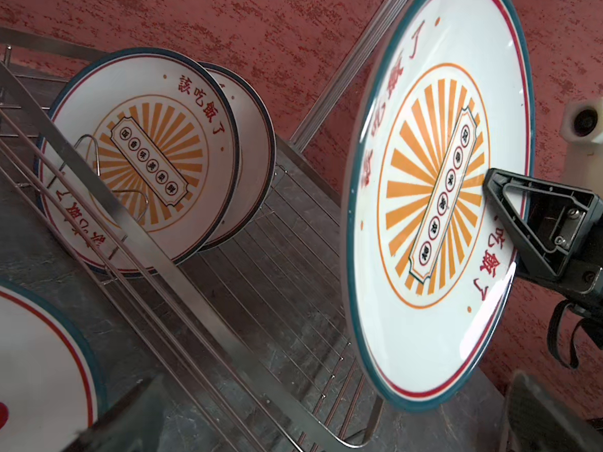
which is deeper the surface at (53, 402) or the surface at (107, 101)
For the surface at (53, 402) versus the surface at (107, 101), the deeper object is the surface at (107, 101).
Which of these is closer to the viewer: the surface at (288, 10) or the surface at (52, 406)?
For the surface at (288, 10) versus the surface at (52, 406), closer to the camera is the surface at (52, 406).
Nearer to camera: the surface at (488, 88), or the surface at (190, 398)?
Of the surface at (488, 88) and the surface at (190, 398), the shallower in depth is the surface at (488, 88).
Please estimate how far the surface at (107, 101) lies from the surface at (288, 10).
Going straight from the surface at (107, 101) to the surface at (288, 10) covers 46.7 centimeters.
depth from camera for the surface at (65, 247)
The depth of the surface at (65, 247) is 32.1 centimeters.
